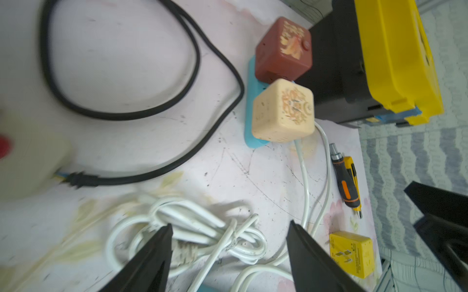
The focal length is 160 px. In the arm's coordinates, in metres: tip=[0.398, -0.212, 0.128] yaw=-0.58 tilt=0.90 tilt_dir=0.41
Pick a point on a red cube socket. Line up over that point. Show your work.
Red cube socket: at (283, 51)
Going straight down, the gripper lands at: (185, 215)
Error right in the picture ≈ 0.089 m
Error up in the picture ≈ 0.176 m
Picture right, in the arm's axes = (cos(yaw), sin(yaw)) = (cos(-0.58), sin(-0.58)) = (0.836, -0.548)
Picture up, in the arm's axes = (-sin(yaw), cos(yaw)) = (0.548, 0.836)
Move = error right × picture right + error up × picture up = 0.089 × (0.836, -0.548) + 0.176 × (0.548, 0.836) = (0.171, 0.098) m
Goal = tip + move = (0.398, -0.212) + (0.171, 0.098) = (0.569, -0.114) m
Length of the move = √(0.171² + 0.098²) = 0.197 m
Lined up to begin with (within 0.02 m)? 0.197 ≥ 0.02, so no
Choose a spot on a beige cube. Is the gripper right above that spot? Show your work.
Beige cube: at (283, 116)
Going straight down, the gripper lands at: (185, 215)
Error right in the picture ≈ 0.084 m
Error up in the picture ≈ 0.096 m
Picture right, in the arm's axes = (cos(yaw), sin(yaw)) = (cos(-0.58), sin(-0.58)) = (0.836, -0.548)
Picture up, in the arm's axes = (-sin(yaw), cos(yaw)) = (0.548, 0.836)
Move = error right × picture right + error up × picture up = 0.084 × (0.836, -0.548) + 0.096 × (0.548, 0.836) = (0.123, 0.034) m
Goal = tip + move = (0.398, -0.212) + (0.123, 0.034) = (0.521, -0.178) m
Length of the move = √(0.123² + 0.034²) = 0.128 m
Lined up (within 0.02 m)? 0.128 ≥ 0.02, so no
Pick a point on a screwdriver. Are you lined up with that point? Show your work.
Screwdriver: at (346, 187)
Going straight down, the gripper lands at: (185, 215)
Error right in the picture ≈ 0.401 m
Error up in the picture ≈ 0.023 m
Picture right, in the arm's axes = (cos(yaw), sin(yaw)) = (cos(-0.58), sin(-0.58)) = (0.836, -0.548)
Picture up, in the arm's axes = (-sin(yaw), cos(yaw)) = (0.548, 0.836)
Move = error right × picture right + error up × picture up = 0.401 × (0.836, -0.548) + 0.023 × (0.548, 0.836) = (0.348, -0.201) m
Goal = tip + move = (0.398, -0.212) + (0.348, -0.201) = (0.746, -0.413) m
Length of the move = √(0.348² + (-0.201)²) = 0.402 m
Lined up (within 0.02 m)? 0.402 ≥ 0.02, so no
